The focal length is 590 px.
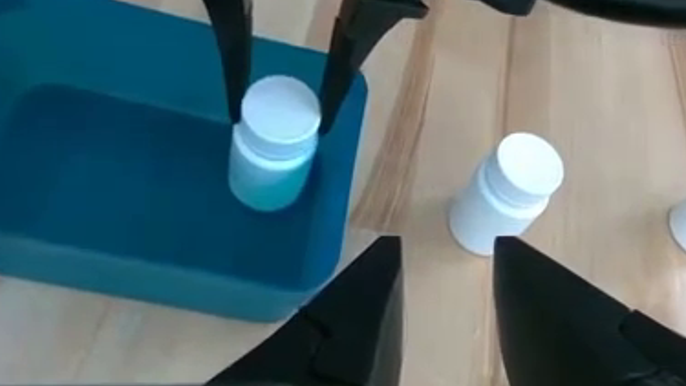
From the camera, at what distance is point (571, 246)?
0.349m

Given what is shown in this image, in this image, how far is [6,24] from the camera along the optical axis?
298 mm

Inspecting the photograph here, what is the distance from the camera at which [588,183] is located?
375mm

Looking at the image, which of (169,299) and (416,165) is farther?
(416,165)

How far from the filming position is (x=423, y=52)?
0.404 m

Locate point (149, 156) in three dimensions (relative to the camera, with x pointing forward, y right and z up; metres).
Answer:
(0.326, -0.102, 0.020)

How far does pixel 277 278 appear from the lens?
0.305m

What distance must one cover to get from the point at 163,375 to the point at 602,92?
34.2 cm

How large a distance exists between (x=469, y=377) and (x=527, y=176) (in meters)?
0.106

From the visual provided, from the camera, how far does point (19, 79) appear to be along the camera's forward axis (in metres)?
0.324

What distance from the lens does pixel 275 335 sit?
7.1cm

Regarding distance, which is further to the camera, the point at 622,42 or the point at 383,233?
the point at 622,42

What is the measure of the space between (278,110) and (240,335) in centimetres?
10.8

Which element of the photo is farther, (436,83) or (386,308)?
(436,83)

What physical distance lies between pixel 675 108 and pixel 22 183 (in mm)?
429

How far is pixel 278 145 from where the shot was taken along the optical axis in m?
0.265

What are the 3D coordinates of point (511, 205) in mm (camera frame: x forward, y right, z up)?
(290, 84, -6)
